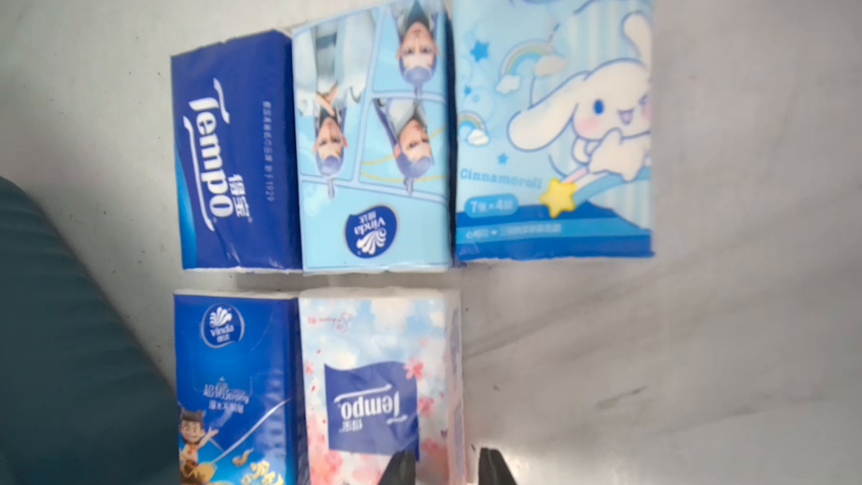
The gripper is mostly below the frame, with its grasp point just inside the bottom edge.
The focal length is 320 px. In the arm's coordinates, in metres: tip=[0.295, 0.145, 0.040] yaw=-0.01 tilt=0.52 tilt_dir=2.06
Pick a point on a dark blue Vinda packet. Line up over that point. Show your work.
Dark blue Vinda packet: at (238, 394)
Going straight down, the gripper lands at: (447, 467)
Error right in the image ≈ -0.076 m
Error up in the image ≈ 0.013 m
Image right, in the arm's axes = (cos(yaw), sin(yaw)) = (cos(-0.01), sin(-0.01)) = (1.000, -0.010)
Image up, in the arm's axes = (-sin(yaw), cos(yaw)) = (0.010, 1.000)
Move = error right · image right + error up · image up = -0.076 · (1.000, -0.010) + 0.013 · (0.010, 1.000) = (-0.076, 0.014) m
Goal = tip + move = (0.295, 0.145) + (-0.076, 0.014) = (0.219, 0.159) m
Distance to move = √((-0.076)² + 0.014²) = 0.077 m
Lined up to begin with (within 0.02 m)? 0.077 ≥ 0.02, so no
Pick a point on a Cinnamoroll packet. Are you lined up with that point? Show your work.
Cinnamoroll packet: at (551, 132)
Going straight down, the gripper lands at: (447, 467)
Error right in the image ≈ 0.029 m
Error up in the image ≈ 0.086 m
Image right, in the arm's axes = (cos(yaw), sin(yaw)) = (cos(-0.01), sin(-0.01)) = (1.000, -0.010)
Image up, in the arm's axes = (-sin(yaw), cos(yaw)) = (0.010, 1.000)
Move = error right · image right + error up · image up = 0.029 · (1.000, -0.010) + 0.086 · (0.010, 1.000) = (0.030, 0.086) m
Goal = tip + move = (0.295, 0.145) + (0.030, 0.086) = (0.325, 0.231) m
Distance to move = √(0.030² + 0.086²) = 0.091 m
Lined up (within 0.02 m)? 0.091 ≥ 0.02, so no
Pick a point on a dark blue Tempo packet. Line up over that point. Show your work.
Dark blue Tempo packet: at (233, 152)
Going straight down, the gripper lands at: (447, 467)
Error right in the image ≈ -0.071 m
Error up in the image ≈ 0.091 m
Image right, in the arm's axes = (cos(yaw), sin(yaw)) = (cos(-0.01), sin(-0.01)) = (1.000, -0.010)
Image up, in the arm's axes = (-sin(yaw), cos(yaw)) = (0.010, 1.000)
Move = error right · image right + error up · image up = -0.071 · (1.000, -0.010) + 0.091 · (0.010, 1.000) = (-0.070, 0.092) m
Goal = tip + move = (0.295, 0.145) + (-0.070, 0.092) = (0.225, 0.237) m
Distance to move = √((-0.070)² + 0.092²) = 0.116 m
Lined up to begin with (within 0.02 m)? 0.116 ≥ 0.02, so no
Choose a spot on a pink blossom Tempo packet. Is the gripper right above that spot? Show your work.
Pink blossom Tempo packet: at (377, 394)
Going straight down, the gripper lands at: (447, 467)
Error right in the image ≈ -0.022 m
Error up in the image ≈ 0.018 m
Image right, in the arm's axes = (cos(yaw), sin(yaw)) = (cos(-0.01), sin(-0.01)) = (1.000, -0.010)
Image up, in the arm's axes = (-sin(yaw), cos(yaw)) = (0.010, 1.000)
Move = error right · image right + error up · image up = -0.022 · (1.000, -0.010) + 0.018 · (0.010, 1.000) = (-0.022, 0.018) m
Goal = tip + move = (0.295, 0.145) + (-0.022, 0.018) = (0.273, 0.163) m
Distance to move = √((-0.022)² + 0.018²) = 0.028 m
Lined up (within 0.02 m)? 0.028 ≥ 0.02, so no
